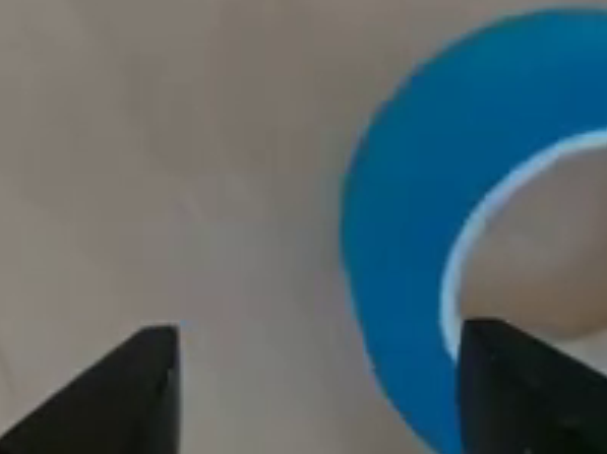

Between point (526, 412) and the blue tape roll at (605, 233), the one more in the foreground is point (526, 412).
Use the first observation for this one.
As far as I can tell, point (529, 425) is 8.8 cm from the camera.
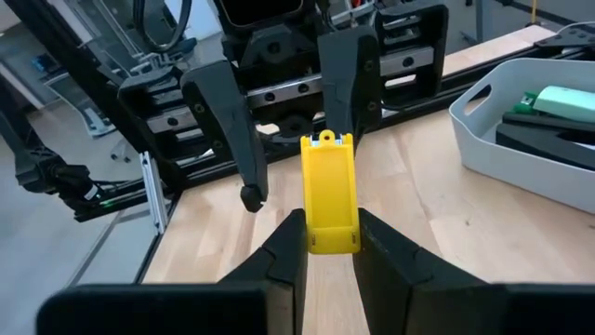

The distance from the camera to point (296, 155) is 54.8 cm.
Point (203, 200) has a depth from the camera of 55.5 cm.
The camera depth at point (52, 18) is 41.7 cm.
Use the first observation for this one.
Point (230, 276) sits 14.6 cm from the camera.
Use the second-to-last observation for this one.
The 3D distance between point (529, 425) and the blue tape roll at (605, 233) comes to 6.6 cm.
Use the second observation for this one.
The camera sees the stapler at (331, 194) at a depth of 9.3 cm.
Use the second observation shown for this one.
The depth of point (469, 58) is 56.8 cm.
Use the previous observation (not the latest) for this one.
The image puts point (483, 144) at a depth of 12.2 cm.
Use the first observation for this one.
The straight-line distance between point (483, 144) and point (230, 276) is 4.4 cm.
